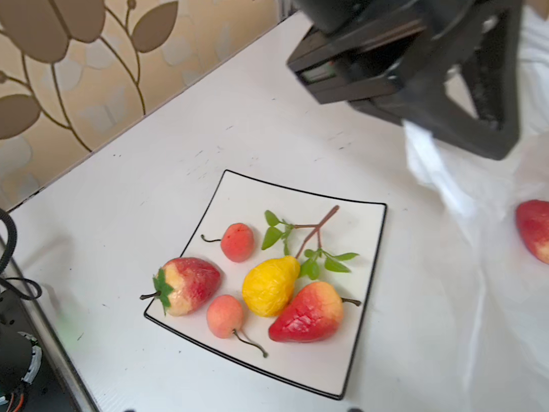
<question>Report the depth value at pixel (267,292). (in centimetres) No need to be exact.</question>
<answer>32</answer>
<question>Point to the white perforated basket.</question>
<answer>white perforated basket not found</answer>
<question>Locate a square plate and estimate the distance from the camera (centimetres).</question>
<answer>(312,369), 32 cm</answer>
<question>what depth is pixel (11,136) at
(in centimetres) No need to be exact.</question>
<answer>51</answer>
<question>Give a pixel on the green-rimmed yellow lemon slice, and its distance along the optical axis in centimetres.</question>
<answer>no green-rimmed yellow lemon slice in view</answer>
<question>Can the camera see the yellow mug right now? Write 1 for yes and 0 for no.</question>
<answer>0</answer>
